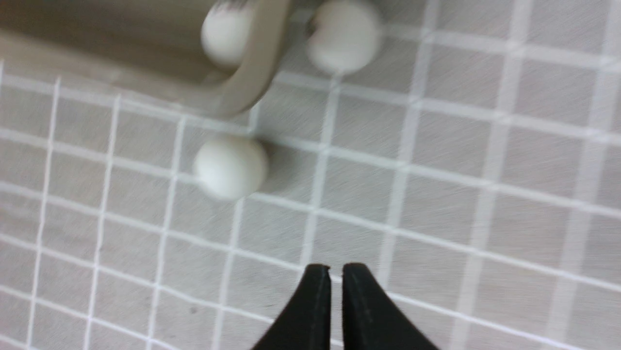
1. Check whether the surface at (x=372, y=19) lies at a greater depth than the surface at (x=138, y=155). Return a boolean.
False
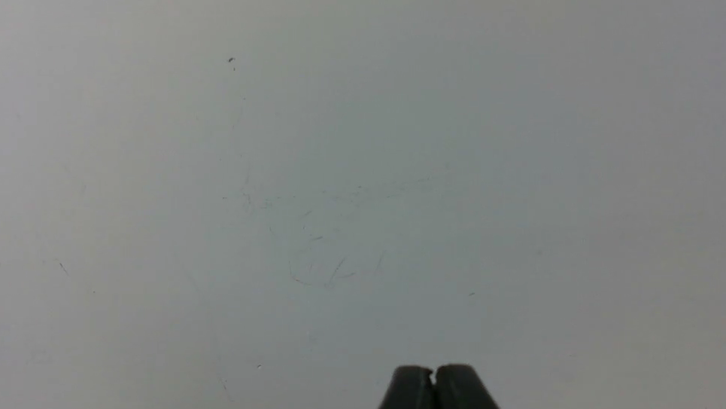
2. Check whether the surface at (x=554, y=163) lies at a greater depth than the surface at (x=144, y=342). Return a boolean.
False
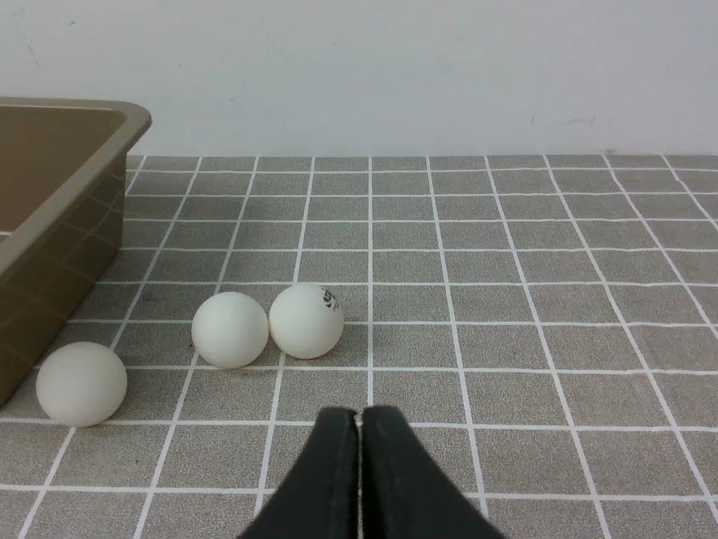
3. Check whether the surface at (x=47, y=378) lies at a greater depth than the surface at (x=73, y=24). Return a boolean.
False
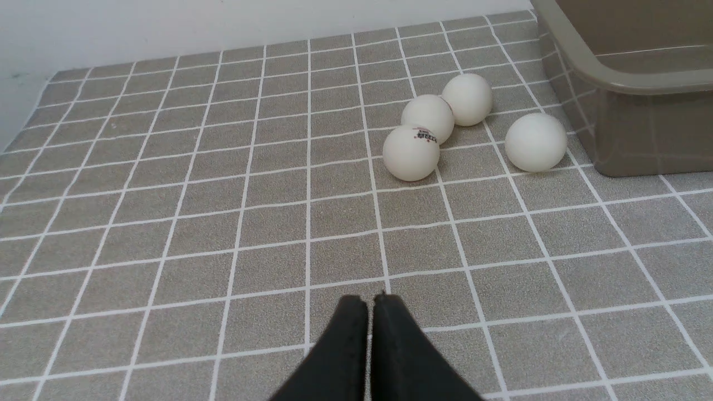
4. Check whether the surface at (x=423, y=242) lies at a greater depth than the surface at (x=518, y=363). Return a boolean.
True
